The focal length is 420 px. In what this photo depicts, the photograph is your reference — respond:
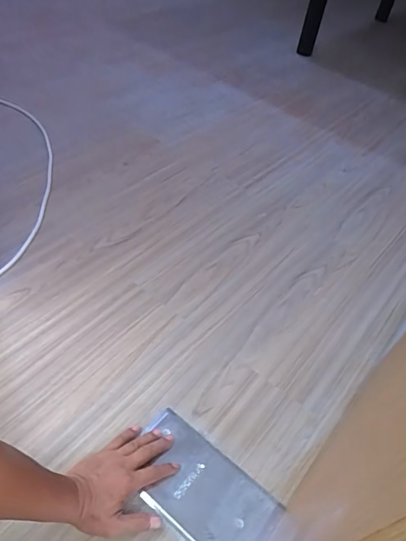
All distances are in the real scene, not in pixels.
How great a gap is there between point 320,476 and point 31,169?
982 millimetres

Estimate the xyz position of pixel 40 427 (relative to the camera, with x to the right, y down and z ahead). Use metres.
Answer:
(-0.253, 0.245, 0.633)

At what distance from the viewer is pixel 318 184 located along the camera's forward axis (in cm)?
116.8

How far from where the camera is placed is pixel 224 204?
1.066 metres

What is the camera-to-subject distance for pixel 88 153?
1.173 m

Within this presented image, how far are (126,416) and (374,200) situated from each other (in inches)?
35.38

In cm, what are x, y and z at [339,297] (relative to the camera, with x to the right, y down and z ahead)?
(29.5, 6.0, 89.8)

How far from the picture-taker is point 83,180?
1.065m

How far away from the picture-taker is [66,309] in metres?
0.786

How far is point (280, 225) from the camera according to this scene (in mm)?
1048

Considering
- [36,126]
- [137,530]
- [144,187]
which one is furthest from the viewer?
[36,126]

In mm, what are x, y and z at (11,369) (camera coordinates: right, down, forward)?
(-325, 169, 694)

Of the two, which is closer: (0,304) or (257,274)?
(0,304)

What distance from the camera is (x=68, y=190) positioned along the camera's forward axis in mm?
1025

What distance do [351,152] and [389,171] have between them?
0.433 ft

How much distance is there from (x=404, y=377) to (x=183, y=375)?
14.86 inches

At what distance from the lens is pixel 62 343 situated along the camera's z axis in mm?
737

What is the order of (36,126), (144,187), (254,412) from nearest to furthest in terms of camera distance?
1. (254,412)
2. (144,187)
3. (36,126)

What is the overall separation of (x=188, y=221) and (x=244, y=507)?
0.622 meters

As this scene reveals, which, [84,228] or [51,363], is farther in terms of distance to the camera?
[84,228]

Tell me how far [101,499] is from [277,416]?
0.313 m

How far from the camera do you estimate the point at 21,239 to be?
0.911 metres

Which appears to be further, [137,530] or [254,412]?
[254,412]
